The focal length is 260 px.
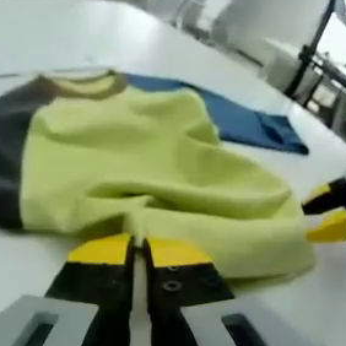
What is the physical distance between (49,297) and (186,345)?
0.138ft

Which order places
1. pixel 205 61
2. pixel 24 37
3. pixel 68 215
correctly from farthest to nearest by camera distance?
pixel 205 61 → pixel 24 37 → pixel 68 215

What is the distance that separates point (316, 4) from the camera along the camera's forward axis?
10.810ft

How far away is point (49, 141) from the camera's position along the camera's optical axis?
0.222m

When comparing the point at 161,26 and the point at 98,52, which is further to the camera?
the point at 161,26

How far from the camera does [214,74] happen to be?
1.818ft

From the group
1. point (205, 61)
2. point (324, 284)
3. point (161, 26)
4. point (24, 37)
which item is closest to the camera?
point (324, 284)

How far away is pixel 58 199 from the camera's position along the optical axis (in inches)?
6.82

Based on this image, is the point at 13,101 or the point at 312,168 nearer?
the point at 13,101

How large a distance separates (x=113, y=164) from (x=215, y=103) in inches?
10.16

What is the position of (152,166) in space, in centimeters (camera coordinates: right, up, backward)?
(-1.9, 0.6, -24.3)

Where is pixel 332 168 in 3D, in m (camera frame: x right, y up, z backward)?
(0.304, -0.005, -0.428)

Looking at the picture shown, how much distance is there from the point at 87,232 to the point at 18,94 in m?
0.195

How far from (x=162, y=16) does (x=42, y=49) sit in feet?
7.347

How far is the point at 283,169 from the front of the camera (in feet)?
1.156

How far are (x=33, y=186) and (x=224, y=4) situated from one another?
4672 mm

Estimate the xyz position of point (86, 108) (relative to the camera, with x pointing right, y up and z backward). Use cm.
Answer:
(-9.6, 7.1, -27.4)

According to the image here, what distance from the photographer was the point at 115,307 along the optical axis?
0.223 feet

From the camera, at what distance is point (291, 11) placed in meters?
3.607

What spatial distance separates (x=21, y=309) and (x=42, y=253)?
4.30 inches

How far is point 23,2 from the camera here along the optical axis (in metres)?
0.537

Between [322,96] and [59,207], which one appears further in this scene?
[322,96]

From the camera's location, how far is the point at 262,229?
179mm
